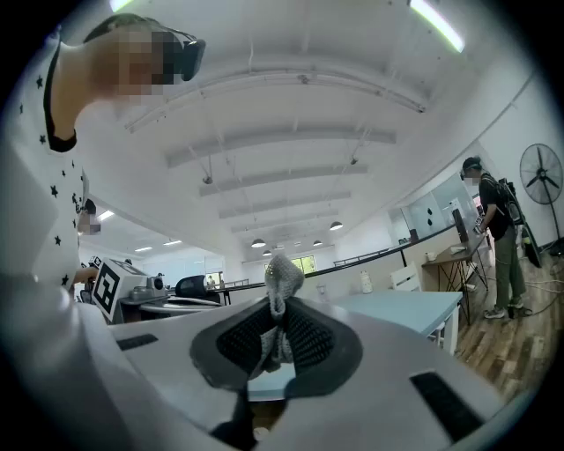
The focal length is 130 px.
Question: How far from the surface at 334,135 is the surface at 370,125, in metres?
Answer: They're about 0.90 m apart.

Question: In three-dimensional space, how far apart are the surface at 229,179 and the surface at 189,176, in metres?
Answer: Best guess: 1.02 m.

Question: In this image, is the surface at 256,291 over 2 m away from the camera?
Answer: Nope.

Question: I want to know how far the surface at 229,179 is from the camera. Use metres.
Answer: It's 3.33 m away.

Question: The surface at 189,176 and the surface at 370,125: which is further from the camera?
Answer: The surface at 189,176 is the more distant one.

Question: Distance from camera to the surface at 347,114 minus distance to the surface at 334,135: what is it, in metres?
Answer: Close to -0.42 m.

